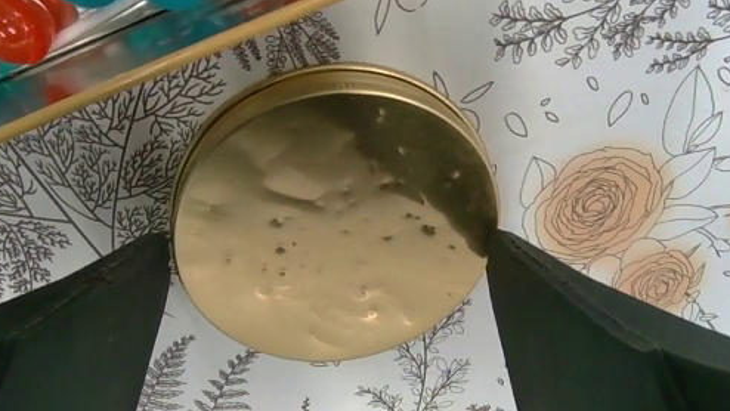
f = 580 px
Question: Give me the depth of the round gold lid near 333,209.
Answer: Around 0.138 meters.

Question: Give me the width of the round gold lid near 333,209, please.
Answer: Around 0.078 meters.

